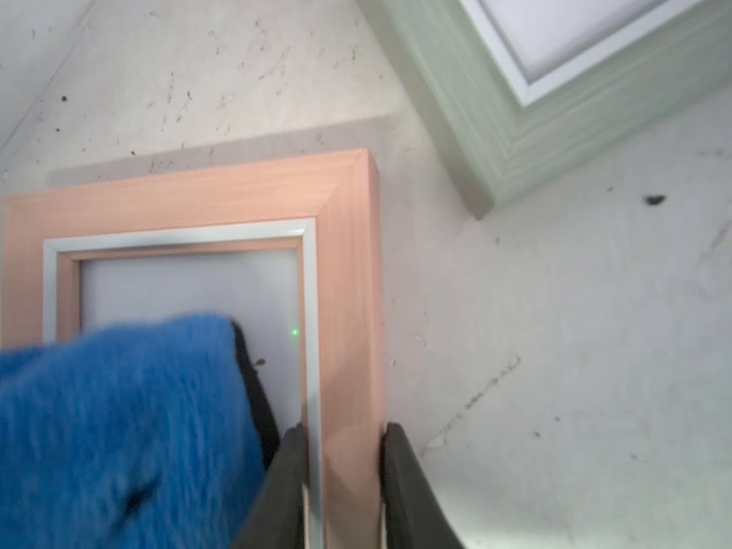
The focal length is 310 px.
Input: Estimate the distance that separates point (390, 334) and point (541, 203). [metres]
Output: Roughly 0.059 m in a straight line.
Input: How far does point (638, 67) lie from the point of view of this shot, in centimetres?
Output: 7.8 cm, roughly.
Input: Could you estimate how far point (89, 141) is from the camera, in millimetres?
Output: About 124 mm from the camera.
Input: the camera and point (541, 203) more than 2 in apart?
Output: yes
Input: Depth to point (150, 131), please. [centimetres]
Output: 11.9 cm from the camera.
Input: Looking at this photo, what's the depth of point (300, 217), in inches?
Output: It's about 4.0 in away.
